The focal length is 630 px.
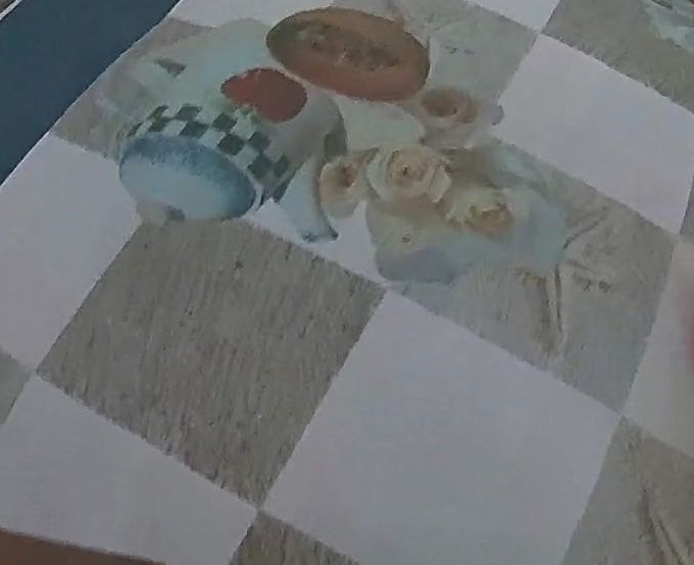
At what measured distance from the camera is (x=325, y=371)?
141 millimetres

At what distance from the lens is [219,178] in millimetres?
165

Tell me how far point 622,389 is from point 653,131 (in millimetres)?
93

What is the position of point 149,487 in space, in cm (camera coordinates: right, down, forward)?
(-4.3, 4.4, 12.7)

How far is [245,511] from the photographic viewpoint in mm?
125

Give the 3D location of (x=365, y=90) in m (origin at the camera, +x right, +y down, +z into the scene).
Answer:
(0.006, -0.058, 0.182)

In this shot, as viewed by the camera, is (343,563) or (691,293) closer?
(343,563)

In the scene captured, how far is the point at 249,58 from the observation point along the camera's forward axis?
7.36 inches

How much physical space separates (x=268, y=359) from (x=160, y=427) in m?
0.029

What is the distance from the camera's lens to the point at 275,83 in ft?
0.597

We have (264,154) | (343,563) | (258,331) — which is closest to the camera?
(343,563)

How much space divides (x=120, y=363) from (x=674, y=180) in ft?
0.547

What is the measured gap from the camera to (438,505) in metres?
0.128

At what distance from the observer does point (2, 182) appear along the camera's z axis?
0.539 ft

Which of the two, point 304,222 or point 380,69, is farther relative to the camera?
point 380,69

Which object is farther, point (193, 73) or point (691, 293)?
point (193, 73)

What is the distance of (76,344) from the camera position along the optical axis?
0.141 meters

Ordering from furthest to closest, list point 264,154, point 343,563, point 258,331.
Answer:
point 264,154 > point 258,331 > point 343,563

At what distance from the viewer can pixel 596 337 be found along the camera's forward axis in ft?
0.487

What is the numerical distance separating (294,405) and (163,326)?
0.121 feet

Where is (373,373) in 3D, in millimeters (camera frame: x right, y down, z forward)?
(6, 21, 141)

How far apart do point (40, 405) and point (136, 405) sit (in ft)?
0.081

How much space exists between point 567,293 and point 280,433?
80mm
